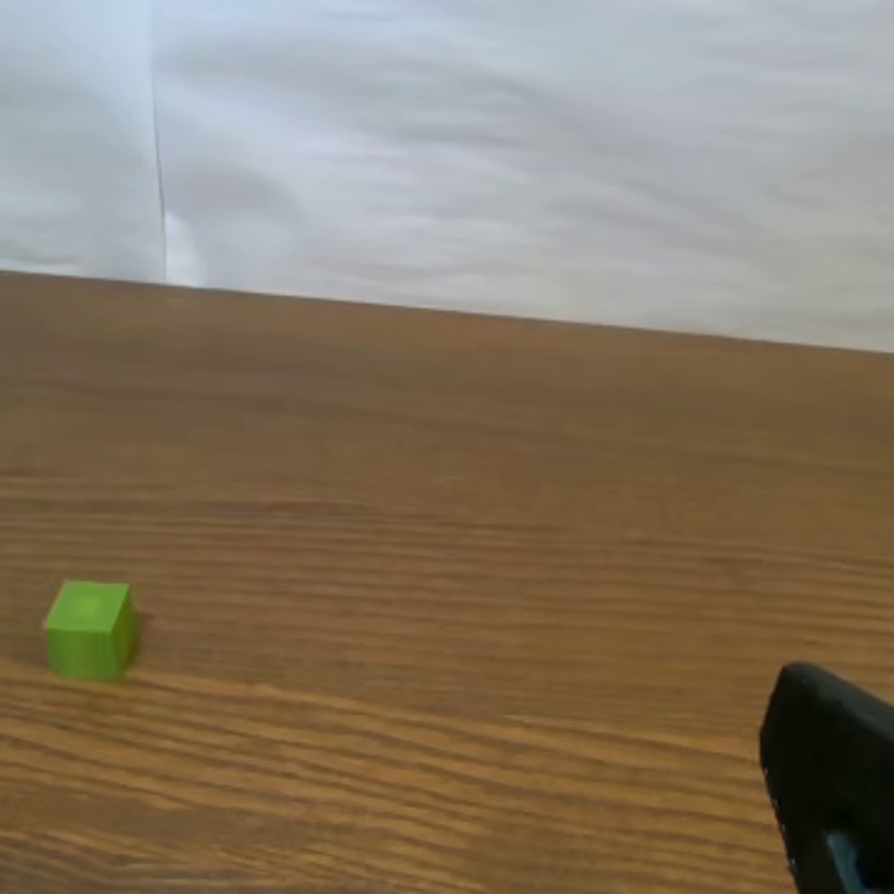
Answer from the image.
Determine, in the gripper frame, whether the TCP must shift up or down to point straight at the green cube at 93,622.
down
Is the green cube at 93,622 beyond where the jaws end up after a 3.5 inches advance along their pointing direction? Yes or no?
yes
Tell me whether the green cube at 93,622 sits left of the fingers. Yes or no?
yes
